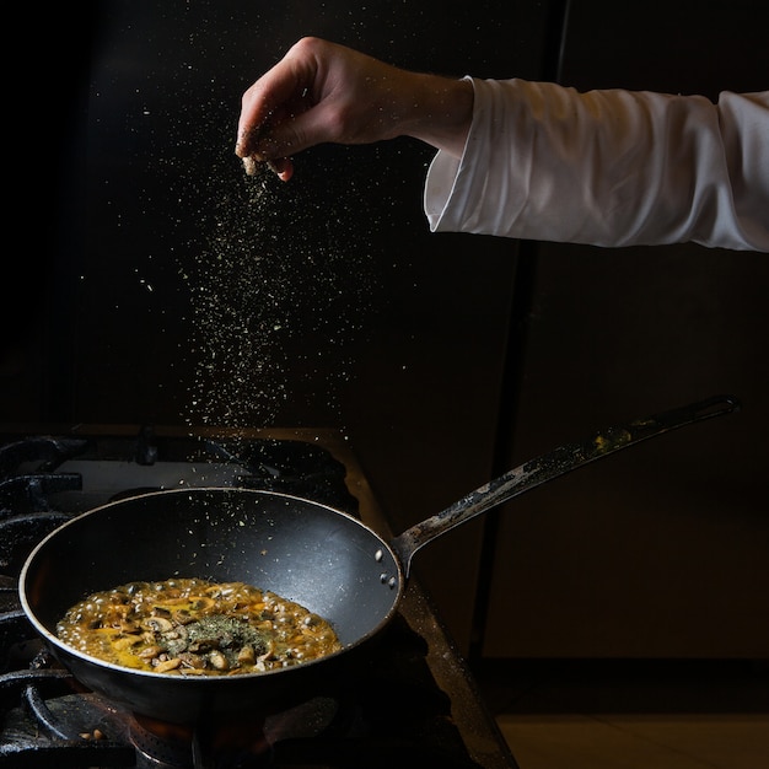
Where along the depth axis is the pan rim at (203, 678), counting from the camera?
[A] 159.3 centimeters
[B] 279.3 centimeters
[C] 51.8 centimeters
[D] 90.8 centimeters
[D] 90.8 centimeters
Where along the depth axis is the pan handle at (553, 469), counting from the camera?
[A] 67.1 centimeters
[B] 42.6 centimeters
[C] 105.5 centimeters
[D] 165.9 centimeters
[C] 105.5 centimeters
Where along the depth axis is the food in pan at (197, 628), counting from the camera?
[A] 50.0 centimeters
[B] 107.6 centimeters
[B] 107.6 centimeters
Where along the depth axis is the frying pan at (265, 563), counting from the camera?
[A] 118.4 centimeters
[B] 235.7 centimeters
[A] 118.4 centimeters
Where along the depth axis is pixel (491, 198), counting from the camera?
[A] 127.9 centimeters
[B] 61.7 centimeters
[A] 127.9 centimeters
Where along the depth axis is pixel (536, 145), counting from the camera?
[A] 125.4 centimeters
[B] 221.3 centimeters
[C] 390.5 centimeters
[A] 125.4 centimeters
